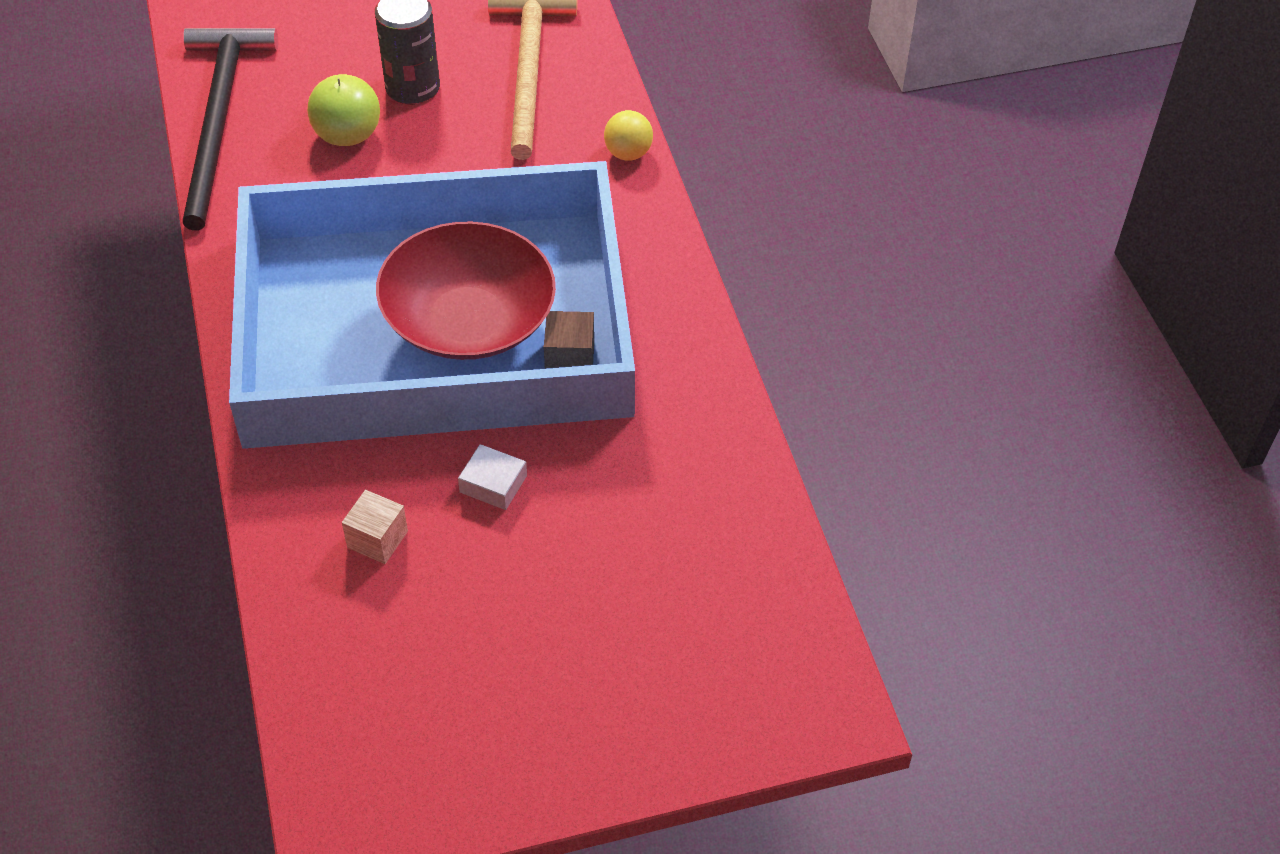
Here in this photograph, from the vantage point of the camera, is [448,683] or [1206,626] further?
[1206,626]

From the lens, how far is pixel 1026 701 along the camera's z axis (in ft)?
7.994

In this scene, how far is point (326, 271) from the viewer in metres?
1.912

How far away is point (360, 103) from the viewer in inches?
78.16

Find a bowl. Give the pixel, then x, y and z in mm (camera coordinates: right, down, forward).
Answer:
(465, 290), at (-187, -146, 1865)

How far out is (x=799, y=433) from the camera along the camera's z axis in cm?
272.1

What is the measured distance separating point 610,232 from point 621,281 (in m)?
0.071

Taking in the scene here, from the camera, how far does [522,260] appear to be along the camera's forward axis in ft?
6.110

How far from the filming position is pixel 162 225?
9.786ft

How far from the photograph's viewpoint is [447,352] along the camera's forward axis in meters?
1.755

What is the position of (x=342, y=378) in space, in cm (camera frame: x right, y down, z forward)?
(-31.1, -5.1, 182.0)

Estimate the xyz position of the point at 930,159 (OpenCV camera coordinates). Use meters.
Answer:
(0.516, -0.475, 3.097)

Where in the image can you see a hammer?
(528,62)

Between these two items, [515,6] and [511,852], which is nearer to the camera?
[511,852]

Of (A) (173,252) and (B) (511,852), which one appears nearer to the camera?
(B) (511,852)

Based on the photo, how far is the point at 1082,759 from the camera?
2.383 metres

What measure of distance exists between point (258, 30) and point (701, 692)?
1.034m

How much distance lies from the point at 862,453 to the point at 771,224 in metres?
0.504

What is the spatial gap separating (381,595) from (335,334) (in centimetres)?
33.3
